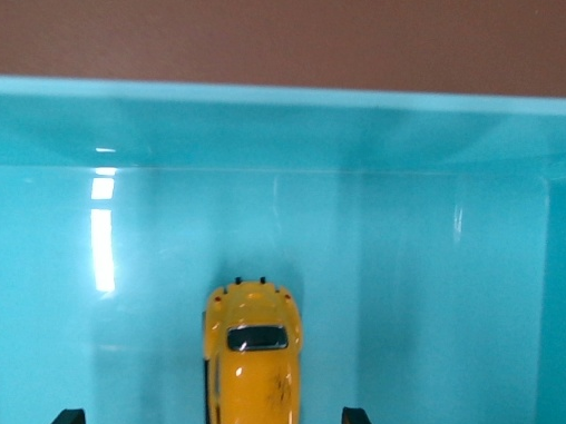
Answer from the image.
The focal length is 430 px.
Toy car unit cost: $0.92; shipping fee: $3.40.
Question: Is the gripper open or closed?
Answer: The gripper is open.

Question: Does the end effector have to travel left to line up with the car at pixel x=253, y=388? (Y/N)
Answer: N

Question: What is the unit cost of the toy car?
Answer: $0.92

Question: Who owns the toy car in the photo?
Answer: Can't tell from the photo.

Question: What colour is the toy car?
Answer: The toy car is yellow-orange.

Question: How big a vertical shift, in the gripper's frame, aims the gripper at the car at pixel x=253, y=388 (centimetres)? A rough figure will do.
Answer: 1 up

